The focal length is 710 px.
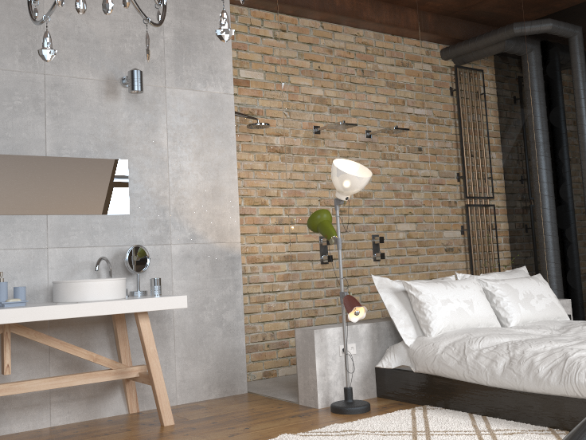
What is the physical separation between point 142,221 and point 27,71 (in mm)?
1235

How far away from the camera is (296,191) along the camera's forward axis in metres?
4.86

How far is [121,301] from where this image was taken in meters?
4.12

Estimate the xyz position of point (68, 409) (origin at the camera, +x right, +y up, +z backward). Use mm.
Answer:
(-1410, -1188, -4458)

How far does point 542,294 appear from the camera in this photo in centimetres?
539

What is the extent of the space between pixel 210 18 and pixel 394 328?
266cm

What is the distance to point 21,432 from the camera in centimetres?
427

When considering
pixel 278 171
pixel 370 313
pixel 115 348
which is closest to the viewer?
pixel 115 348

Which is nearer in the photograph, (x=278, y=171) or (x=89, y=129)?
(x=89, y=129)

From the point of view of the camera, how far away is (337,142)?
511cm

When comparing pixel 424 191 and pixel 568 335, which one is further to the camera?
pixel 424 191

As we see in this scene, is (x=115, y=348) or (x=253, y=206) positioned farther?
(x=253, y=206)

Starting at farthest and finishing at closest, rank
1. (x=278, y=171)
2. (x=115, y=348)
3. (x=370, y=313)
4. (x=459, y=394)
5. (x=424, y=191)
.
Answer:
(x=278, y=171) → (x=424, y=191) → (x=370, y=313) → (x=115, y=348) → (x=459, y=394)

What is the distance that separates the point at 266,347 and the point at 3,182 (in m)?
2.55

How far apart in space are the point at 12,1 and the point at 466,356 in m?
3.59

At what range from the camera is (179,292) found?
4.97m

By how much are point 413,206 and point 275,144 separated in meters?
1.35

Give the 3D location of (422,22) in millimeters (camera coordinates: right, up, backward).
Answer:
(1059, 1613, -5747)

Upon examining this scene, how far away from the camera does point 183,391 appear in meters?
4.94

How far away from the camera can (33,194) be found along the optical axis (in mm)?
4414

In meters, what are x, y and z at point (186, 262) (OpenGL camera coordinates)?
(-0.76, -0.30, -5.02)

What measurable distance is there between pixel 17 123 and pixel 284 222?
2452mm

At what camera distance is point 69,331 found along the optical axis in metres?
4.50
